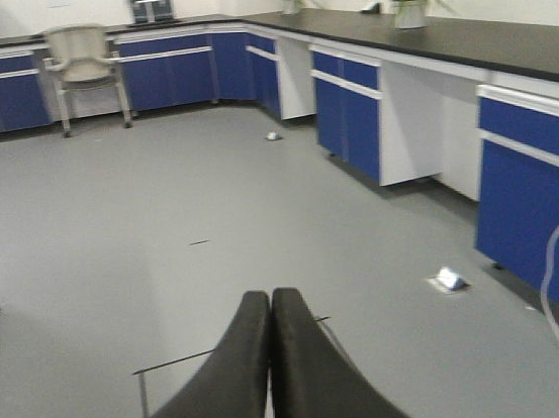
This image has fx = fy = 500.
* **point (x=558, y=371) camera depth:** 1.37 m.
* **larger camera distance point (x=207, y=396) or point (x=414, y=188):** Point (x=414, y=188).
* **point (x=254, y=316) distance from viewpoint:** 0.10 m.
* **depth order point (x=313, y=412) vs point (x=174, y=164) - farther:** Point (x=174, y=164).
* **point (x=523, y=33) z distance from camera:** 1.91 m.
* **3D dist point (x=207, y=396) to point (x=558, y=371):** 1.56 m.
